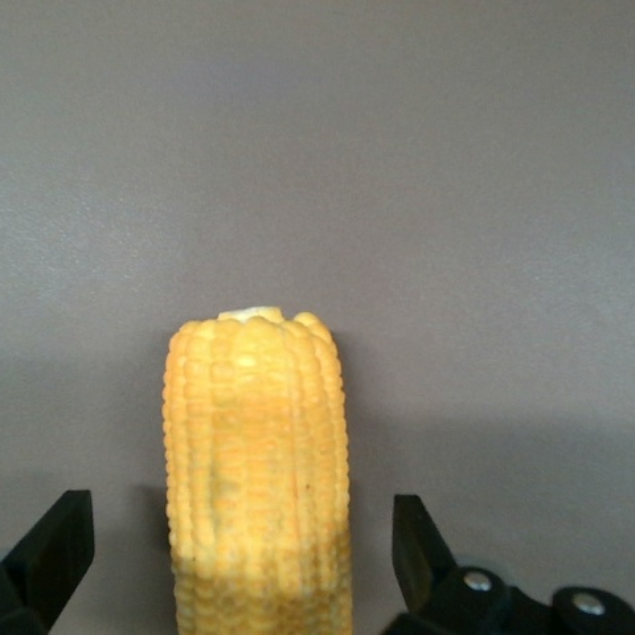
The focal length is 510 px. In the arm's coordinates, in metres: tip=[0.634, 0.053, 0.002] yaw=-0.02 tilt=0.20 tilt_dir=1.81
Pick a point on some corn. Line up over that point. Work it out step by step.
Corn: pixel (255, 439)
Spot straight below the gripper: (247, 505)
Offset right in the image ≈ 0.006 m
Offset up in the image ≈ 0.027 m
Image right, in the arm's axes = (cos(yaw), sin(yaw)) = (cos(-0.02), sin(-0.02)) = (1.000, -0.020)
Image up, in the arm's axes = (-sin(yaw), cos(yaw)) = (0.020, 1.000)
Move = offset right · image right + offset up · image up = 0.006 · (1.000, -0.020) + 0.027 · (0.020, 1.000) = (0.007, 0.027) m
New position = tip + move = (0.634, 0.053) + (0.007, 0.027) = (0.641, 0.080) m
Length of the move = √(0.007² + 0.027²) = 0.028 m
Already lined up (within 0.02 m)? 0.028 ≥ 0.02, so no
